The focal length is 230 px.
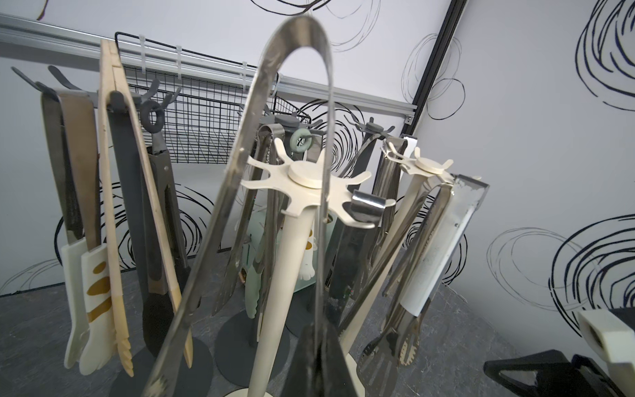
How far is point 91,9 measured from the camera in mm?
334

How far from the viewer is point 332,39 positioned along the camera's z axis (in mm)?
546

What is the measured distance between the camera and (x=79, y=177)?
158 millimetres

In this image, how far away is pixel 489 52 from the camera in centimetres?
63.3

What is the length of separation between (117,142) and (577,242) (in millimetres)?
833

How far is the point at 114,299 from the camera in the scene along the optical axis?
0.639 ft

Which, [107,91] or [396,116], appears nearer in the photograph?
[107,91]

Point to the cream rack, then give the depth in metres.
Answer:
[303, 183], 0.169 metres

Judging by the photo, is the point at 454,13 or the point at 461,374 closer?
the point at 461,374

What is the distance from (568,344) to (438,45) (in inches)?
32.45

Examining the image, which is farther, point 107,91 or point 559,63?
point 559,63

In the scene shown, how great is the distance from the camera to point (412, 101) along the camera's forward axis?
31.03 inches

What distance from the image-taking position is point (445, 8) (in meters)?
0.69

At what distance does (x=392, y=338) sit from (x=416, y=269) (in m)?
0.07

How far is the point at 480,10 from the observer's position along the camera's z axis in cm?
64.7

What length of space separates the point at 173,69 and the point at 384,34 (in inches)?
20.42

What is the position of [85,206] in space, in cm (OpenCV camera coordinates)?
(-17.0, 0.5, 16.7)

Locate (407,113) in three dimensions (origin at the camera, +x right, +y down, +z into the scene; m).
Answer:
(0.302, -0.267, 0.774)
